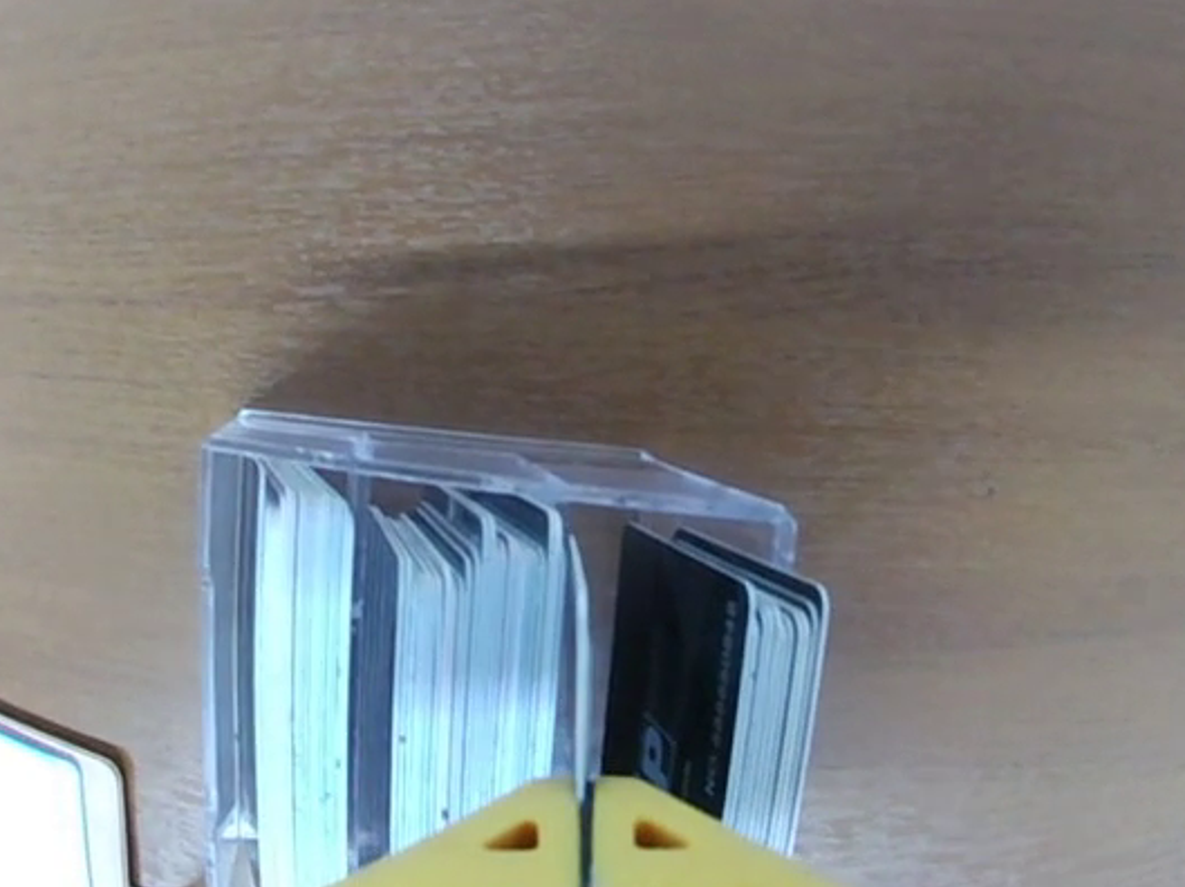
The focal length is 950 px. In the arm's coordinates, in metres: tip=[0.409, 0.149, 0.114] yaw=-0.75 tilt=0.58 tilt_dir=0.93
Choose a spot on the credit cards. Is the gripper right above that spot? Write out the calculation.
Credit cards: at (453, 666)
Where the gripper would land: (664, 602)
Offset right in the picture ≈ -0.029 m
Offset up in the picture ≈ 0.002 m
Picture right, in the arm's axes = (cos(yaw), sin(yaw)) = (cos(-0.75), sin(-0.75)) = (0.732, -0.682)
Picture up, in the arm's axes = (-sin(yaw), cos(yaw)) = (0.682, 0.732)
Move = offset right · picture right + offset up · picture up = -0.029 · (0.732, -0.682) + 0.002 · (0.682, 0.732) = (-0.020, 0.021) m
Goal = tip + move = (0.409, 0.149) + (-0.020, 0.021) = (0.389, 0.170) m
Length of the move = √((-0.020)² + 0.021²) = 0.029 m
Lined up (within 0.02 m)? 0.029 ≥ 0.02, so no
